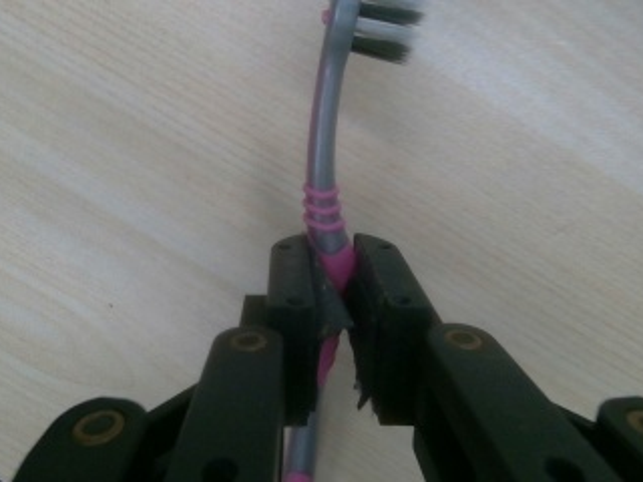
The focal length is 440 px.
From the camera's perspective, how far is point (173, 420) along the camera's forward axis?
0.064 meters

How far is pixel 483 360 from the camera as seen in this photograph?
0.218ft

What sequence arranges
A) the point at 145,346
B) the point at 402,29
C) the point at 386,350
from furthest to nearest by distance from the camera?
the point at 145,346 → the point at 402,29 → the point at 386,350

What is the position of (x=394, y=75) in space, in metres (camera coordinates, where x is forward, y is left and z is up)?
(0.115, -0.019, 0.043)

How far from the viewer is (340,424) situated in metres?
0.137

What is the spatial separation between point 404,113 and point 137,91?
7.3 cm

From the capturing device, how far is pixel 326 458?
14.1 cm

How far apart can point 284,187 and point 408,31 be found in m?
0.052

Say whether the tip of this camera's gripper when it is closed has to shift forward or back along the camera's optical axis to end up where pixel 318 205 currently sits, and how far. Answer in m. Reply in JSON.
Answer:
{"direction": "back", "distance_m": 0.021}

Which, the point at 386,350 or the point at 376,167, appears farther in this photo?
the point at 376,167

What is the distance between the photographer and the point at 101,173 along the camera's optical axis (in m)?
0.123

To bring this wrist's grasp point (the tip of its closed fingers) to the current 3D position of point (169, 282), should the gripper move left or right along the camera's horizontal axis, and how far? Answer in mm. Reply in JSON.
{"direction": "left", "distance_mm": 47}

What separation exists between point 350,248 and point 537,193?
0.190 ft

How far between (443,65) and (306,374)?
0.085 meters

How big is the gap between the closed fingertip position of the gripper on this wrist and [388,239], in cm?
2.3

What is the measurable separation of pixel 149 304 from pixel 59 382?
4.4 centimetres

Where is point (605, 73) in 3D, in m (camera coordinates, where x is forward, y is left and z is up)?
(0.114, -0.071, 0.042)

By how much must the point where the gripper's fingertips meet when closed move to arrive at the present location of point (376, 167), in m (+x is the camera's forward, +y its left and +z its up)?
(0.008, -0.014, 0.027)

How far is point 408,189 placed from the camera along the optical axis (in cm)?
12.2

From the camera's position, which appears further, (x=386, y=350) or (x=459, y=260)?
(x=459, y=260)

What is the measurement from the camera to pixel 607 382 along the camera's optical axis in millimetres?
133

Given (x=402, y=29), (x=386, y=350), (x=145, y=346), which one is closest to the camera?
(x=386, y=350)

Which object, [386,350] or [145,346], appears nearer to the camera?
[386,350]

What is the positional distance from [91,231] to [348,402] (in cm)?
9.4

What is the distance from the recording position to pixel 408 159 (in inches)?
4.72

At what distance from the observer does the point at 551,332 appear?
0.130 metres

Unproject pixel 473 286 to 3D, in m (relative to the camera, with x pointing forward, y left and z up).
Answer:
(0.127, -0.043, -0.013)
